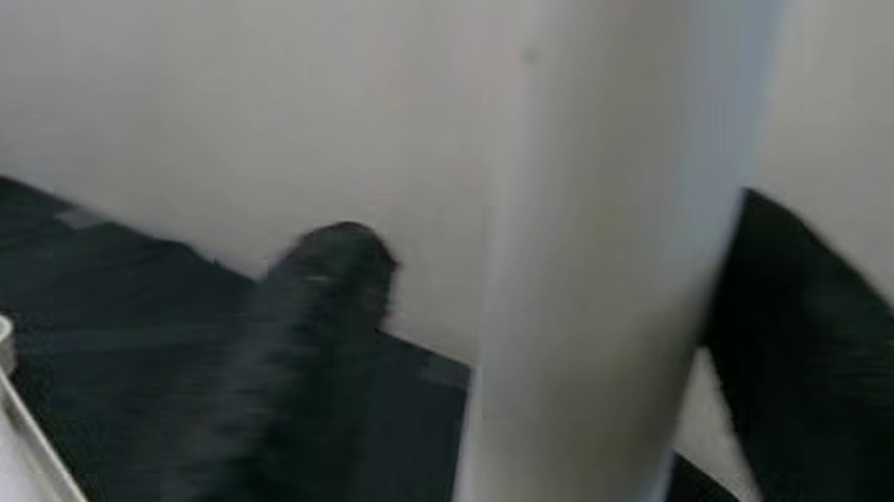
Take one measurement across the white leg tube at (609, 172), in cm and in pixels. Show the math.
Actual span ≈ 2.5 cm
Endpoints: (514, 157), (737, 194)
Span in pixels = √((737 - 514)² + (194 - 157)²) = 226 px
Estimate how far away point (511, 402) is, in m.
0.09
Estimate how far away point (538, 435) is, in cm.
8.4
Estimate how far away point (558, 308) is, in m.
0.08
